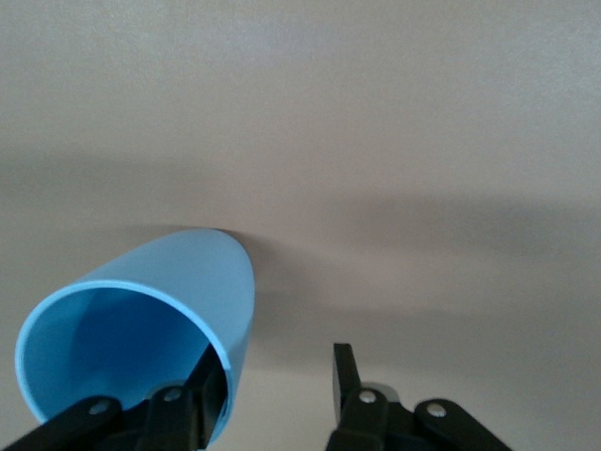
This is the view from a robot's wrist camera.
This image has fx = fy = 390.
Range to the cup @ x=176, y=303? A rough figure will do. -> It's about 13 centimeters away.
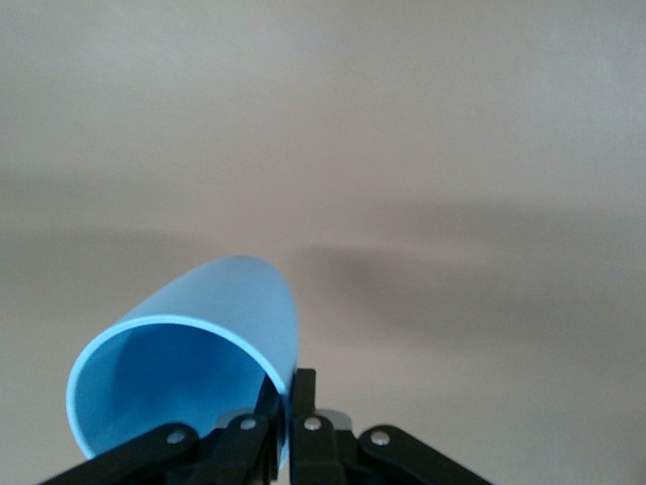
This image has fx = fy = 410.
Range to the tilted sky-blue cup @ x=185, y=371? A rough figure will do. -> It's about 21 centimeters away.
